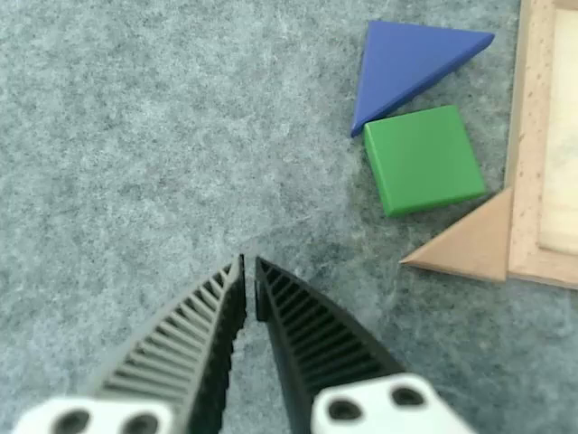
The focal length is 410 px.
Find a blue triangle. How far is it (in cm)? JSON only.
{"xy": [406, 63], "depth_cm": 15.5}
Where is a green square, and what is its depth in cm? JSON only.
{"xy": [424, 160], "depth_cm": 14.6}
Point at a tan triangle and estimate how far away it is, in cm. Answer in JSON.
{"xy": [470, 247], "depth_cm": 13.9}
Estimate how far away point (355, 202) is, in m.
0.154
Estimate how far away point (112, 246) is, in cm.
15.4
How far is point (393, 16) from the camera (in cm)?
17.0
